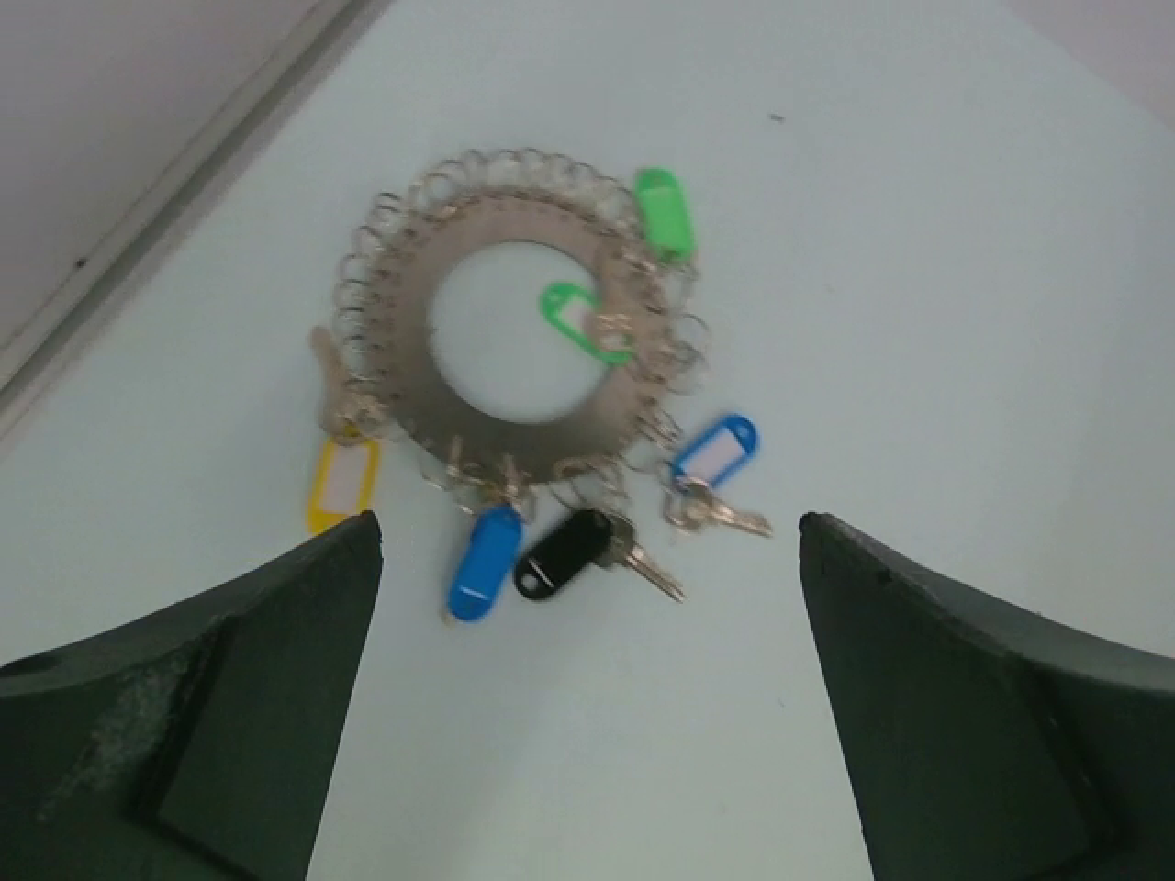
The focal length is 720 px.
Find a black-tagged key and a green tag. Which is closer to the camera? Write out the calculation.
Black-tagged key: pixel (564, 551), depth ≈ 30.5 cm
Green tag: pixel (658, 193), depth ≈ 34.7 cm
Depths: 30.5 < 34.7
Answer: black-tagged key
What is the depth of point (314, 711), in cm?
11.5
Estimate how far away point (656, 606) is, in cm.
31.3
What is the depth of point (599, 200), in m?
0.340
